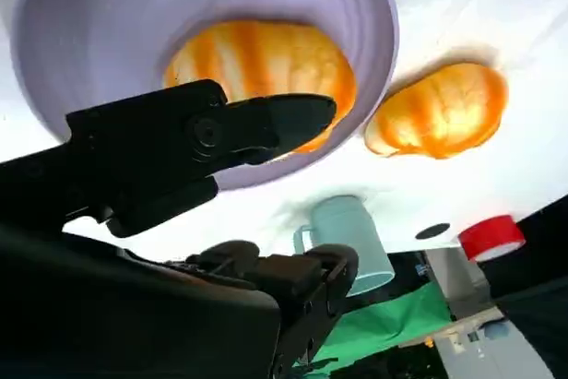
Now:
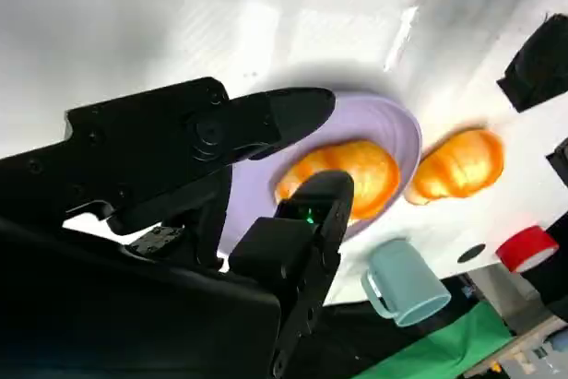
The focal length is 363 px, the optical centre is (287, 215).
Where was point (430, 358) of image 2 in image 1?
[365, 328]
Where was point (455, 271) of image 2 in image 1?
[410, 248]
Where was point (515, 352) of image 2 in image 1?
[451, 333]
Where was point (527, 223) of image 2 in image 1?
[500, 211]
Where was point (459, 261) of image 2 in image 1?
[417, 237]
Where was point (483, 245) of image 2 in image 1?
[447, 225]
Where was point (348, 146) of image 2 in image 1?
[283, 27]
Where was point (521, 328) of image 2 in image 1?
[461, 314]
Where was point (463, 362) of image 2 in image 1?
[397, 338]
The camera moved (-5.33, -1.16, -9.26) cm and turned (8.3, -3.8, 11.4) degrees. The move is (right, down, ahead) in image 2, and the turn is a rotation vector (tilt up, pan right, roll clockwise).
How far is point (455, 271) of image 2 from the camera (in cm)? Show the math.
Same point in image 1: (410, 248)
Lens distortion: small
Corrected for the turn = (410, 248) rotated by (-8.3, 3.8, -11.4) degrees = (450, 274)
Disparity in x = 450 − 455 = -5 px, too small to triangulate
Estimated depth ≈ 69.2 cm
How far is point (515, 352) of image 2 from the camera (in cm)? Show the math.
Same point in image 1: (451, 333)
Lens distortion: small
Corrected for the turn = (451, 333) rotated by (-8.3, 3.8, -11.4) degrees = (519, 358)
Disparity in y = 358 − 352 = 6 px, too small to triangulate
Estimated depth ≈ 202.0 cm
